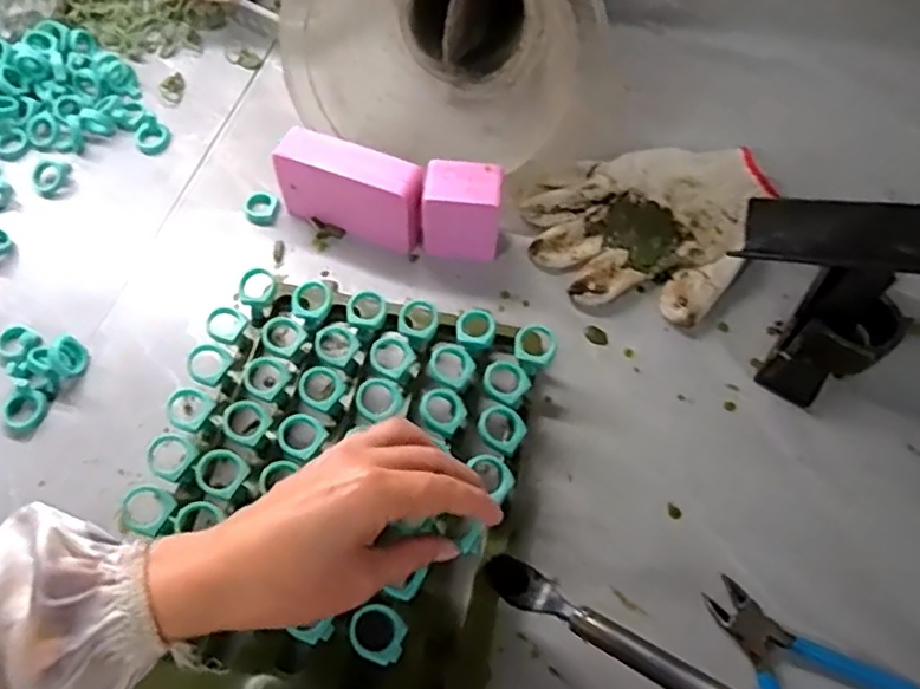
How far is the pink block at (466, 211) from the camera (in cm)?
52.3
